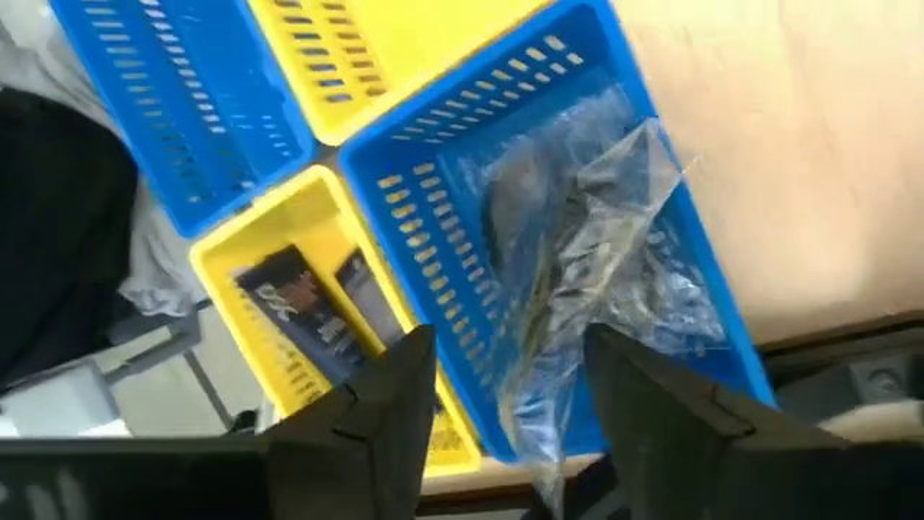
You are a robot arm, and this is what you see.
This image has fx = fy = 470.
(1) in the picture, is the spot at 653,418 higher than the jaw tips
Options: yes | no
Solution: no
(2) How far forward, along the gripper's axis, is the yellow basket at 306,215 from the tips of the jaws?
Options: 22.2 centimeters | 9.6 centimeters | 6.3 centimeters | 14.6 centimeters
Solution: 14.6 centimeters
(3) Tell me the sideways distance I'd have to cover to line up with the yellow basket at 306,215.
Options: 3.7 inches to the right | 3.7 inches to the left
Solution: 3.7 inches to the left
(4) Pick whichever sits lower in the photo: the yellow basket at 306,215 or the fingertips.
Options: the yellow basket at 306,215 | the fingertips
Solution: the fingertips
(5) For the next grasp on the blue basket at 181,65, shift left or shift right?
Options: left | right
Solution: left
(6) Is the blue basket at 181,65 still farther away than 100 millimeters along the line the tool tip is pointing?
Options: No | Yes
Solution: Yes
